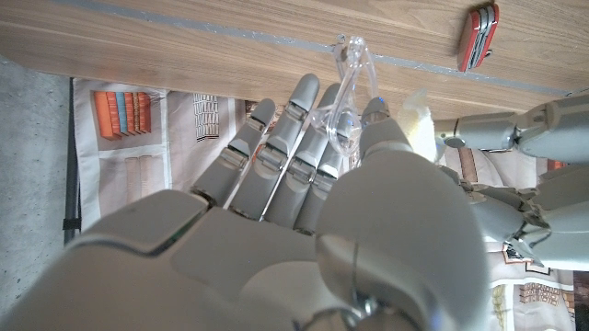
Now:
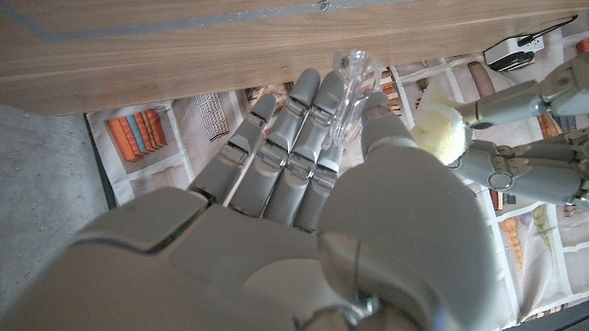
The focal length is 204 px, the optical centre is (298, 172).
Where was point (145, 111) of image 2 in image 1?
[137, 93]
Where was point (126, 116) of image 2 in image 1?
[116, 92]
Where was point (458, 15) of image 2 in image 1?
[453, 92]
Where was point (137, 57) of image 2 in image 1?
[142, 41]
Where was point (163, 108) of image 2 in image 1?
[156, 96]
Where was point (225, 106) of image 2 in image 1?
[222, 111]
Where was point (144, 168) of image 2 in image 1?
[120, 149]
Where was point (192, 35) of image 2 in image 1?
[204, 38]
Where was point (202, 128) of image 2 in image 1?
[192, 125]
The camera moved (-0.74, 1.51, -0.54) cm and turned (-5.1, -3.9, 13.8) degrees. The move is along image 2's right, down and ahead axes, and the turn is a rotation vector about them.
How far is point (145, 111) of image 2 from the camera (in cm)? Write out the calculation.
Same point in image 1: (137, 93)
Lens distortion: small, but non-square pixels can throw off triangulation
Estimated depth: about 56.7 cm
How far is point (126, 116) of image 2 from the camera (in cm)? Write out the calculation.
Same point in image 1: (116, 92)
Lens distortion: small, but non-square pixels can throw off triangulation
Estimated depth: about 55.7 cm
